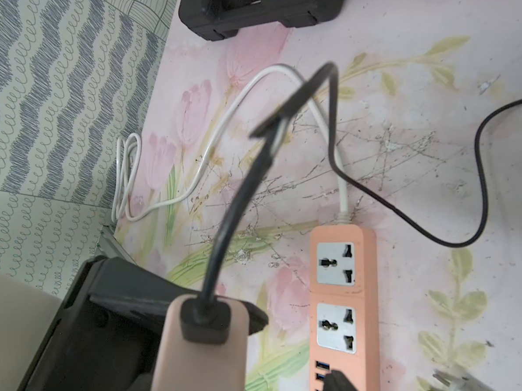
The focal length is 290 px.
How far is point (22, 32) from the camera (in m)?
0.463
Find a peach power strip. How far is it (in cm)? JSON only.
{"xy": [345, 297], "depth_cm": 24.5}
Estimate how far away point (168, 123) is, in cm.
52.5
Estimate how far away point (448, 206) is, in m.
0.230
